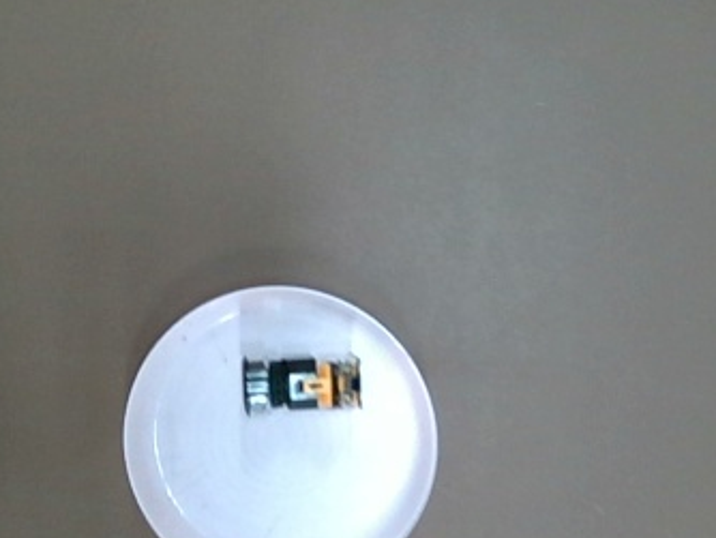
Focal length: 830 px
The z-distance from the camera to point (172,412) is 19.3 inches.
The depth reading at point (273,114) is 19.6 inches.
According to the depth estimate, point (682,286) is 19.6 inches from the camera.
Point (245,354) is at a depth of 19.4 inches.
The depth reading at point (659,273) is 19.6 inches.
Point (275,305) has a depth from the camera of 19.2 inches.
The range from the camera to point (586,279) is 19.6 inches.
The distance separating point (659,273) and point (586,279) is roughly 1.6 inches.
